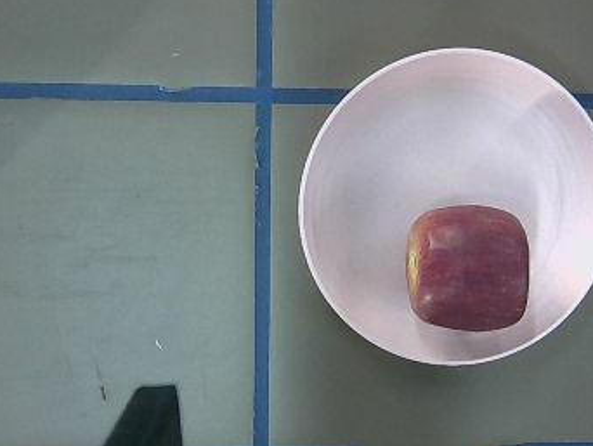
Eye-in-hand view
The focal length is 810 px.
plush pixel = Not in this picture.
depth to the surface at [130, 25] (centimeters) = 50.0
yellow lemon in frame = No.
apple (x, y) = [467, 264]
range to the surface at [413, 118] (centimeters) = 50.2
